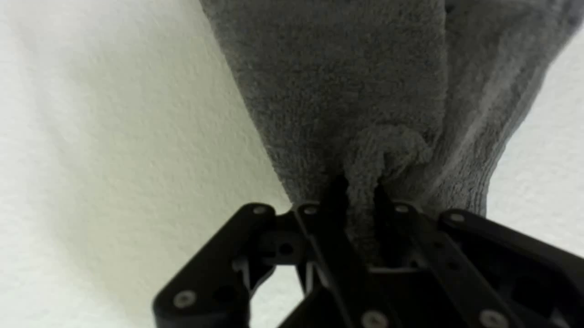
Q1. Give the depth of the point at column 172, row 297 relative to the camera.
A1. approximately 84 mm

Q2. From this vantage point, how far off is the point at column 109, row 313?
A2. approximately 263 mm

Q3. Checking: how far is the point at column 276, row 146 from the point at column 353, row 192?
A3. approximately 44 mm

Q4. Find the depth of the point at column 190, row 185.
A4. approximately 244 mm

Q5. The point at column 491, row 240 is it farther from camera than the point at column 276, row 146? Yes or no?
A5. no

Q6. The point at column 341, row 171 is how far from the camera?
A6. approximately 164 mm

